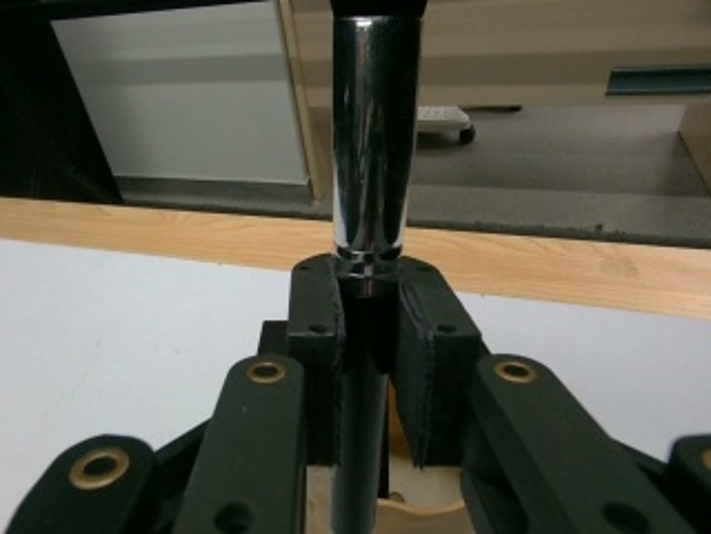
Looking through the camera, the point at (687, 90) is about 1171 mm away.
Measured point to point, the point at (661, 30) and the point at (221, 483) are 1381 mm apart.
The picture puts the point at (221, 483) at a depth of 49 mm.
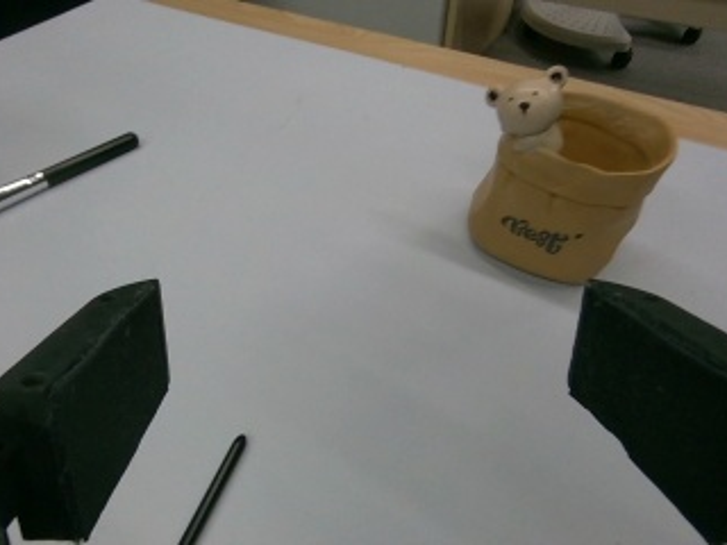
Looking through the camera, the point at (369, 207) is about 322 mm away.
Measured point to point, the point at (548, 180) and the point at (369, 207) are 118 mm apart.
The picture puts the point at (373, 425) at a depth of 222 mm.
